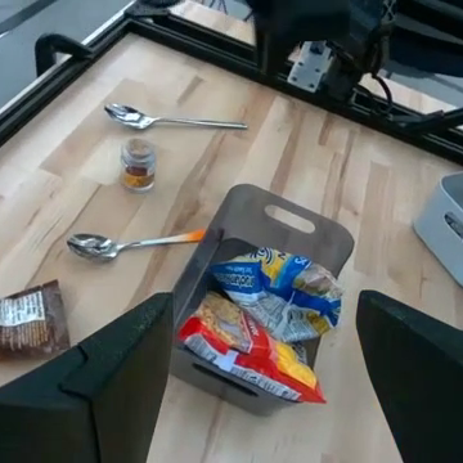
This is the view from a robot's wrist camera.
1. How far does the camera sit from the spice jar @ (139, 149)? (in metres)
Somewhere near 0.46 metres.
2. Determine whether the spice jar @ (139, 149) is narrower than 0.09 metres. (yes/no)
Yes.
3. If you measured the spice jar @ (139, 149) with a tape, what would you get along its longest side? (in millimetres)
Around 61 millimetres, longest side.
